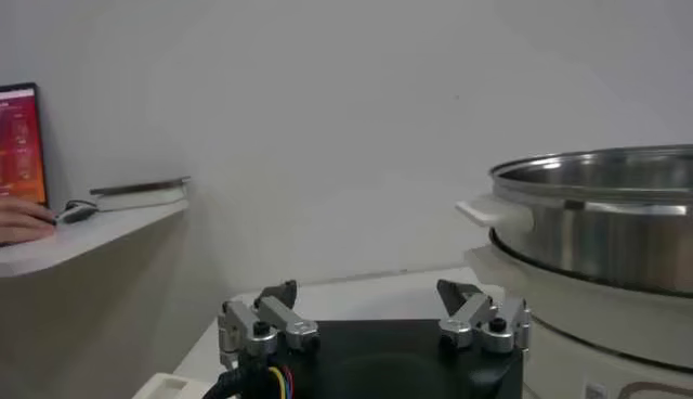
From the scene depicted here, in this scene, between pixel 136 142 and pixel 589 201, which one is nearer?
pixel 589 201

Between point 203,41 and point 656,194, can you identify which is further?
point 203,41

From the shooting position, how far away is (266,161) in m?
0.672

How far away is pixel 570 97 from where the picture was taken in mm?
638

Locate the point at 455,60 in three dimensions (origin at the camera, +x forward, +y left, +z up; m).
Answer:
(0.631, -0.188, 0.253)

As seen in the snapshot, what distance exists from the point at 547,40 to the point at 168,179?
2.329 feet

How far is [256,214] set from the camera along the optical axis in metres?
0.692

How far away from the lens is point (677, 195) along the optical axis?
0.222 m

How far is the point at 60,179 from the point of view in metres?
0.686

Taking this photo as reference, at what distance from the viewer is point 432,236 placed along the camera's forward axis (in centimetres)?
69.3

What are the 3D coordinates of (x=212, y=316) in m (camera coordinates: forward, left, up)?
(0.734, 0.284, -0.234)

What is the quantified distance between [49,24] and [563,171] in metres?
0.877

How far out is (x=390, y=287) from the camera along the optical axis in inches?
25.68

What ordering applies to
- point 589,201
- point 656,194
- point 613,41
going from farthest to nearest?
point 613,41
point 589,201
point 656,194

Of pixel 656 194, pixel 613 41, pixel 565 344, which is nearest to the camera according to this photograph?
pixel 656 194

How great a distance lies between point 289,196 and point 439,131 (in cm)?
30.5

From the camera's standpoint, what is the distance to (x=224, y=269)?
714mm

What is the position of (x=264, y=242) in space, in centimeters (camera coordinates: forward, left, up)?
(70.3, 16.8, -7.8)

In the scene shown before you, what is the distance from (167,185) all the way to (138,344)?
1.236 ft

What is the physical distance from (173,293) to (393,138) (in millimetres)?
541

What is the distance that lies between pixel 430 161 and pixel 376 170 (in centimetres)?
10.3

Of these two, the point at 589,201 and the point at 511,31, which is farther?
the point at 511,31

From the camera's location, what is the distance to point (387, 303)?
60.1cm
